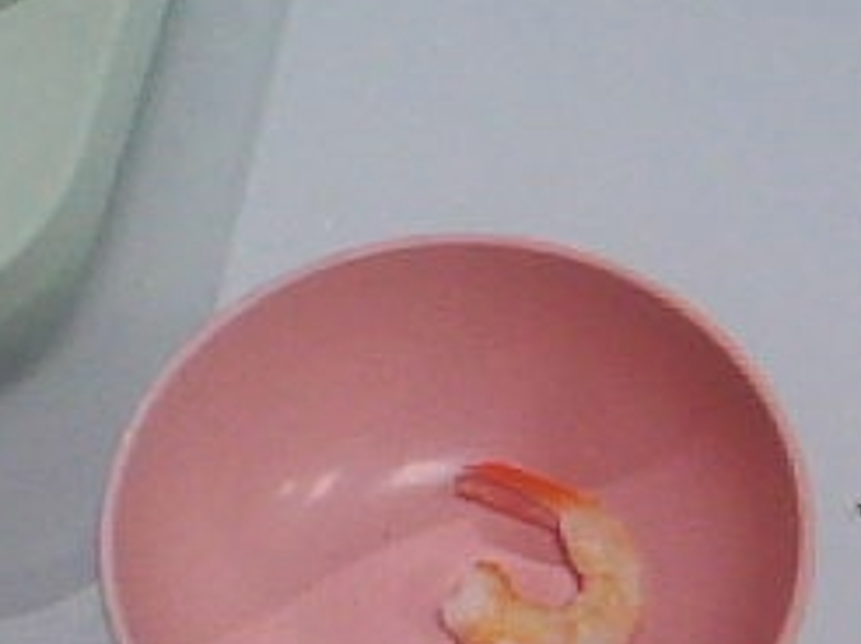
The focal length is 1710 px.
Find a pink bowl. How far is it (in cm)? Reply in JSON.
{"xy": [292, 537], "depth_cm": 36.4}
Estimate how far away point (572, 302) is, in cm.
35.9
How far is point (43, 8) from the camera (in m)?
0.407
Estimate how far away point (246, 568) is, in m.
0.353
